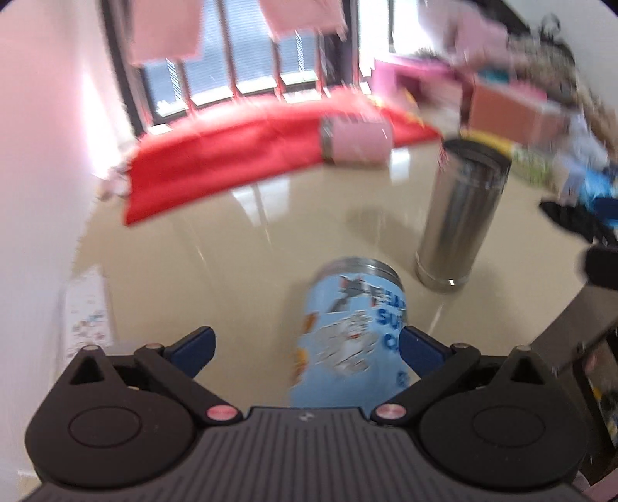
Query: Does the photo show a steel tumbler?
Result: Yes
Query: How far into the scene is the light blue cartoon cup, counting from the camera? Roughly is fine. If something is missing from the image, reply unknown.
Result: 0.17 m
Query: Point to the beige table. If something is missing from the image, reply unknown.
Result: 240,251
